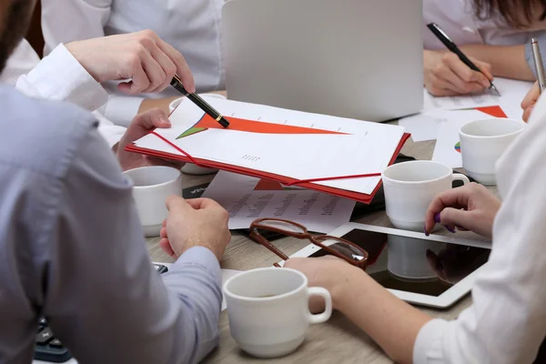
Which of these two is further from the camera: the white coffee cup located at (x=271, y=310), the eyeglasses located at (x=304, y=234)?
the eyeglasses
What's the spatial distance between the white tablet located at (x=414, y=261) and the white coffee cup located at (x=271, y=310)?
0.7 ft
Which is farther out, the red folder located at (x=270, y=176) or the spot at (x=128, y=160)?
the spot at (x=128, y=160)
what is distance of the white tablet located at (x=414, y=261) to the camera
3.8 ft
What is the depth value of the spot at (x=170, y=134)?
4.6 ft
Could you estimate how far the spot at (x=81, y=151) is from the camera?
2.9 ft
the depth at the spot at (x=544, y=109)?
3.1 ft
